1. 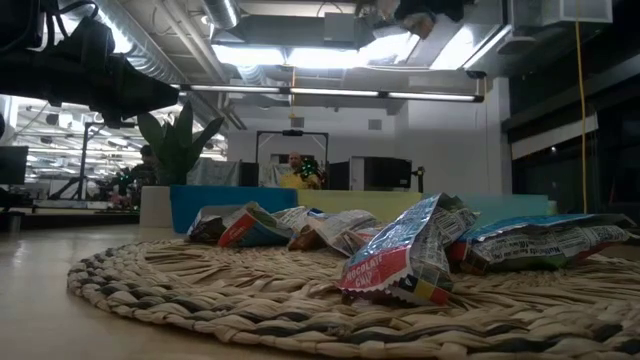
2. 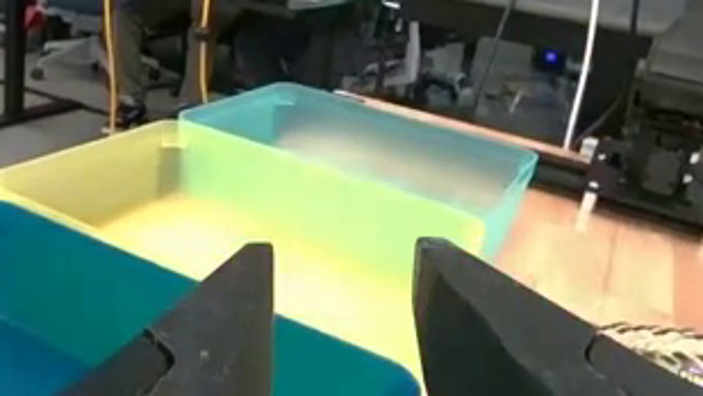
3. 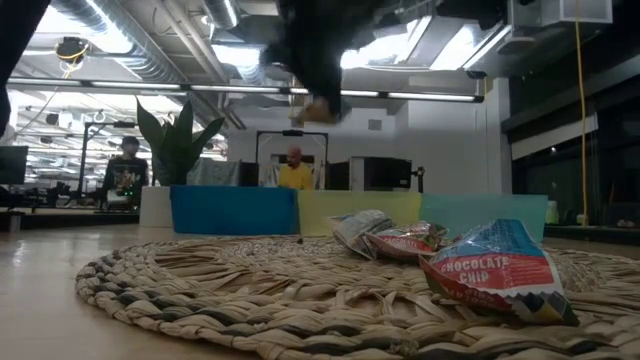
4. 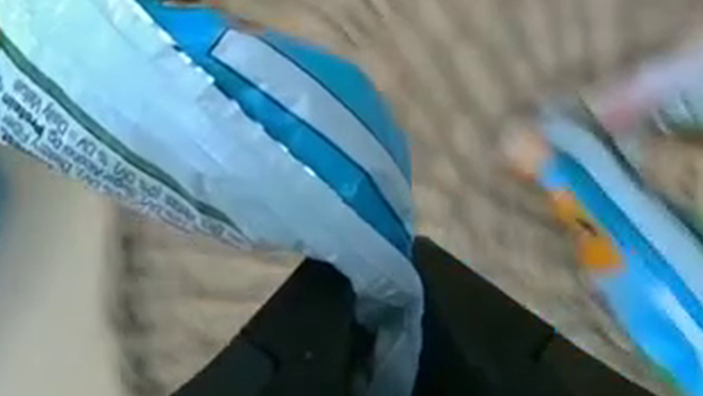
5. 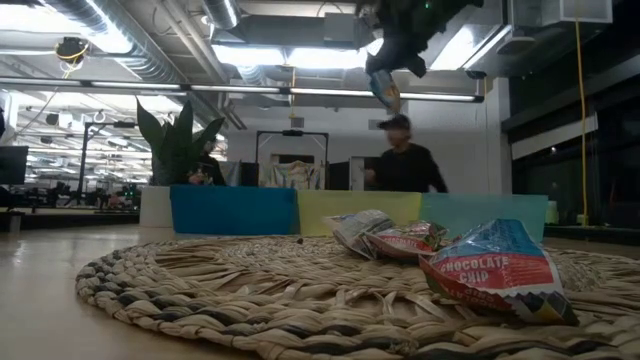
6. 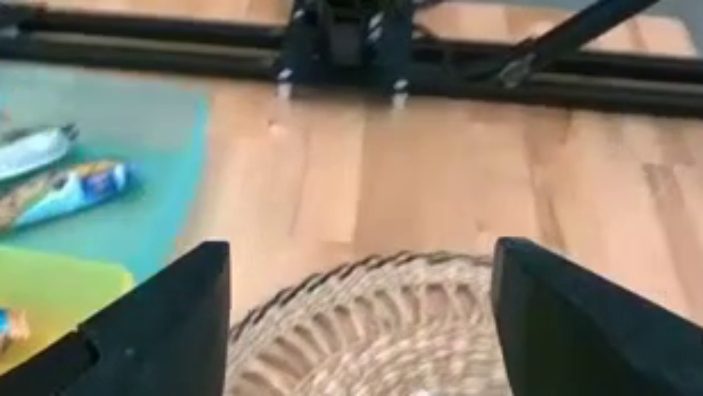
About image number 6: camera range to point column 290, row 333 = 49.9 cm
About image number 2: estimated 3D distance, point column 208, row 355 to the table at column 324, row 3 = 220.0 cm
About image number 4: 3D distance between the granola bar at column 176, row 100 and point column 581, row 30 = 19.3 cm
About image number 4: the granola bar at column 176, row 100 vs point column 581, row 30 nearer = the granola bar at column 176, row 100
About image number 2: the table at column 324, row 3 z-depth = 218.4 cm
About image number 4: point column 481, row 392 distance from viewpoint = 6.5 cm
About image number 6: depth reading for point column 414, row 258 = 55.6 cm
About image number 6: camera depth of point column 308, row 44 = 69.9 cm
